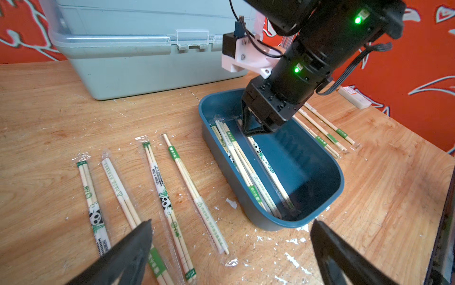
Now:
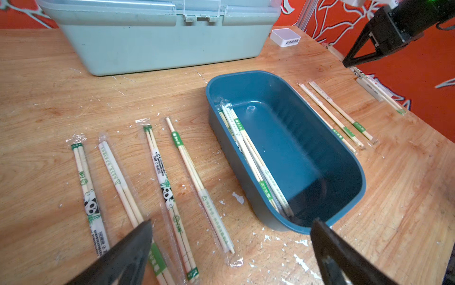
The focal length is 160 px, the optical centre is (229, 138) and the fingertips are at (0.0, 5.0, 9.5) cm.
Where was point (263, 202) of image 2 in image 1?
[254, 205]
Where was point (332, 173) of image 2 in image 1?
[316, 176]
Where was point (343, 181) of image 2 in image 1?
[326, 181]
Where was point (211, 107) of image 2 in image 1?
[203, 122]
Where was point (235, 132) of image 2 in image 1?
[227, 143]
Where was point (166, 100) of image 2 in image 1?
[163, 118]
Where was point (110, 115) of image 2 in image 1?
[111, 135]
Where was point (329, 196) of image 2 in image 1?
[315, 197]
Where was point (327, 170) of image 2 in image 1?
[312, 173]
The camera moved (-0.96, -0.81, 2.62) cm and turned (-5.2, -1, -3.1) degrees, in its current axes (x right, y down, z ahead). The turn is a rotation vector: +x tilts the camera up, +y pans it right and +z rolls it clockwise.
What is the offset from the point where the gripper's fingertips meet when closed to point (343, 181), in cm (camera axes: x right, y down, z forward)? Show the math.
Same point in image 1: (326, 181)
Lens distortion: small, but non-square pixels can throw off triangulation
Depth by eye ≈ 23.6 cm
Right of the camera ≈ 16.9 cm
Down from the camera ≈ 6.0 cm
From the fingertips = (right, down, depth) − fingertips = (16.9, 6.0, 23.6) − (0.0, 5.0, 9.5) = (16.9, 1.0, 14.1) cm
Between the fingers? no
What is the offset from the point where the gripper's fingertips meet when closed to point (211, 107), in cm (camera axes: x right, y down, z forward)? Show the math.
Same point in image 1: (203, 122)
Lens distortion: small
Without the rotation = (203, 122) rotated by (5.2, 1, 3.1) degrees = (207, 106)
Parallax in x = 207 − 211 = -4 px, too small to triangulate
Depth by eye ≈ 22.5 cm
Right of the camera ≈ -2.6 cm
Down from the camera ≈ -4.0 cm
From the fingertips = (right, down, depth) − fingertips = (-2.6, -4.0, 22.5) − (0.0, 5.0, 9.5) = (-2.6, -9.0, 13.0) cm
Between the fingers? no
